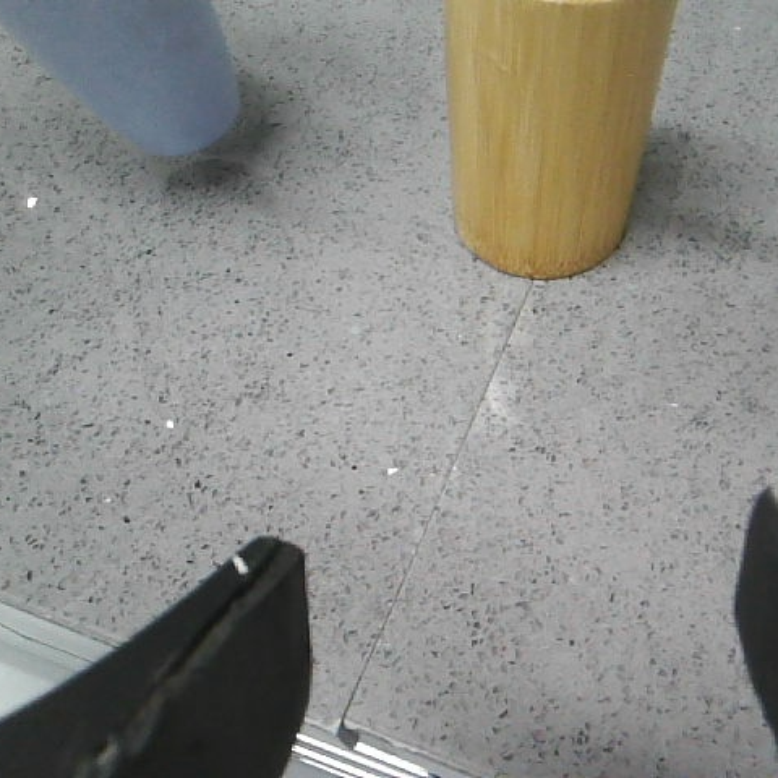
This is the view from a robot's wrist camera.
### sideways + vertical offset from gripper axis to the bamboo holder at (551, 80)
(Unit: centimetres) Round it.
right: 1; up: 7

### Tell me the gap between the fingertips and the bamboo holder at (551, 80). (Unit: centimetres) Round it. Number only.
20

